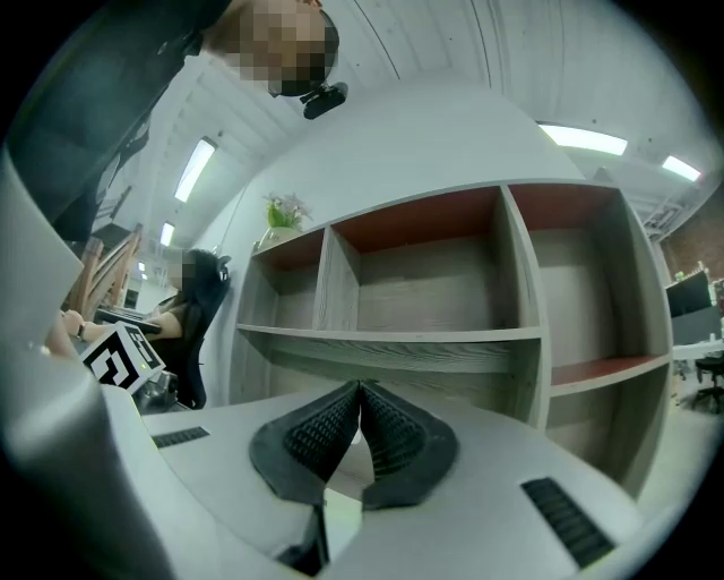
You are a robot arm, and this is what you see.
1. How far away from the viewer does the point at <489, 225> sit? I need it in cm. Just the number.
27.8
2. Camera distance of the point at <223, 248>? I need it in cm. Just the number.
107.3
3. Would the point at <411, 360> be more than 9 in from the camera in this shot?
Yes.
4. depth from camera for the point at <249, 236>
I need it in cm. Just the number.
85.5
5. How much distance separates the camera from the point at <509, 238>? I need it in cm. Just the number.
19.9
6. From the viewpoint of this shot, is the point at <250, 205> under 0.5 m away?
No.
